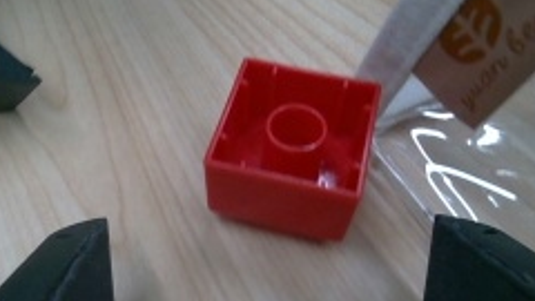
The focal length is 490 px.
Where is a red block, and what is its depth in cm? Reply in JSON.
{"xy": [290, 143], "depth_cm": 10.8}
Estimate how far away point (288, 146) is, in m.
0.098
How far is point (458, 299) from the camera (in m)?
0.079
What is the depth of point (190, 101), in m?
0.135
